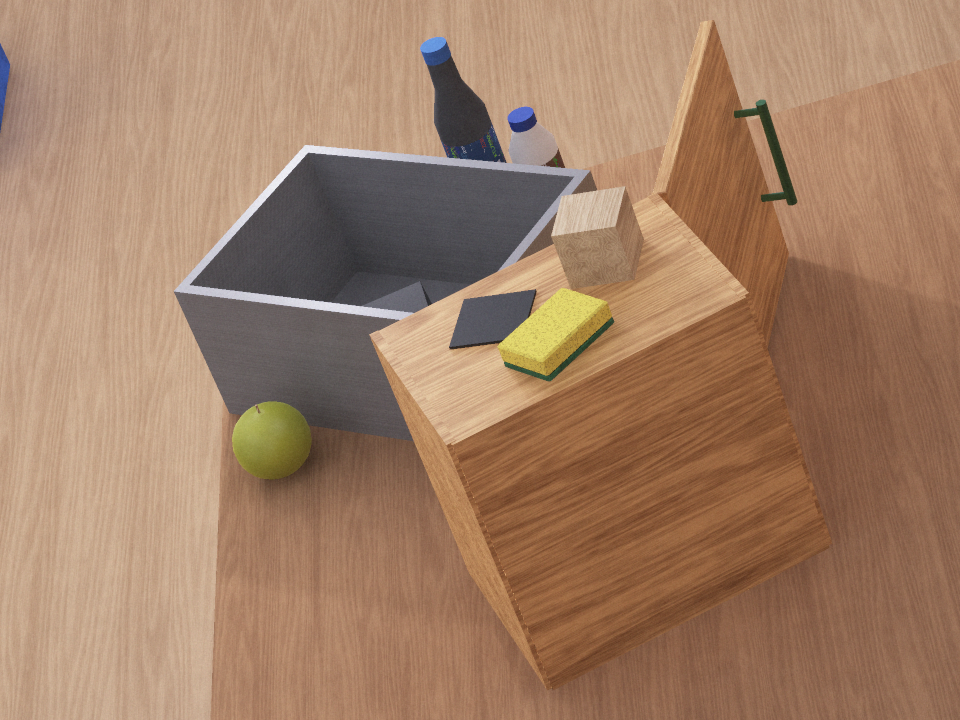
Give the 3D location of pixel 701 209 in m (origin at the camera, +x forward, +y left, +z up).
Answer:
(3.239, -0.215, 0.146)

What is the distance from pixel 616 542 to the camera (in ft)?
9.99

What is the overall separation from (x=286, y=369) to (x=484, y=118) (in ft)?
1.26

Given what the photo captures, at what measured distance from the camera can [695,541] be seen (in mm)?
3076

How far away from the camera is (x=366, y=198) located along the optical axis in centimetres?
366.2

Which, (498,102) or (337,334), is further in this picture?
(498,102)

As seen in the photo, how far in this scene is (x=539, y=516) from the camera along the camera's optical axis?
9.838 feet

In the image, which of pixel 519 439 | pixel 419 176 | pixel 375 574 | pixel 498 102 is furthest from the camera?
pixel 498 102

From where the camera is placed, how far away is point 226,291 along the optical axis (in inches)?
137.48

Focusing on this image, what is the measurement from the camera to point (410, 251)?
3682 millimetres

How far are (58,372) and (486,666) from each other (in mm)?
1946

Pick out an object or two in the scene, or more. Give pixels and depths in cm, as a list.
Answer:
- sponge [556, 334]: 296.6 cm
- tile [491, 318]: 305.7 cm

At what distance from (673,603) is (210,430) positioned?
1729mm

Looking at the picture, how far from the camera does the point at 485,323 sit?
10.018 ft

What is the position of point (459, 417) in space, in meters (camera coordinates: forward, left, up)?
(2.957, 0.018, -0.051)

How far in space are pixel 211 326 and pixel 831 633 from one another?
0.83m

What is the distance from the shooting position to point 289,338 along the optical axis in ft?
11.39

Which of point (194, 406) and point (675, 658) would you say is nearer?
point (675, 658)
